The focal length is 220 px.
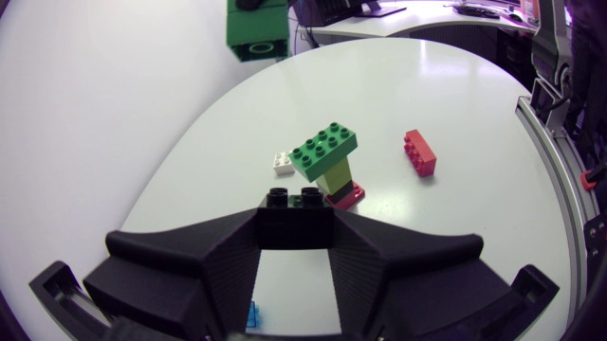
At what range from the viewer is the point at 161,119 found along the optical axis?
567mm

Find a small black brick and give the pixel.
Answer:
(295,205)

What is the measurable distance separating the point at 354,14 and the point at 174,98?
111.6 centimetres

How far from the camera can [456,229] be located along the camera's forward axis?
0.184 meters

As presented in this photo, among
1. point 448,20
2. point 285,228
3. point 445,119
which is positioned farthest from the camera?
point 448,20

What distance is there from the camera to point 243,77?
93.1cm

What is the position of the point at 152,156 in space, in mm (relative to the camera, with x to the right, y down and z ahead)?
(-415, 8, 536)

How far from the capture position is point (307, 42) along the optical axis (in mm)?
1296

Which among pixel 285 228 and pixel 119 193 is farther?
pixel 119 193

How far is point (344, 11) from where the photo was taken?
1046mm

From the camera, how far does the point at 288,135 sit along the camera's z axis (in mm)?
417

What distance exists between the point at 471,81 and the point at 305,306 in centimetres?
53.6

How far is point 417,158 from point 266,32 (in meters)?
0.247

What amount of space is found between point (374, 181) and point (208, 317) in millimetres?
274

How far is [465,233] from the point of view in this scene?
0.175 metres

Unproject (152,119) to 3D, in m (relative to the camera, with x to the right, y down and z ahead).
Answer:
(-0.419, -0.102, 0.535)

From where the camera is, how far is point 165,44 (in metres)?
0.549

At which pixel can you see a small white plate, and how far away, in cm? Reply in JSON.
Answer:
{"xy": [283, 163], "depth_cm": 33.8}

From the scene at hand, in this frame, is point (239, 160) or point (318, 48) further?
point (318, 48)
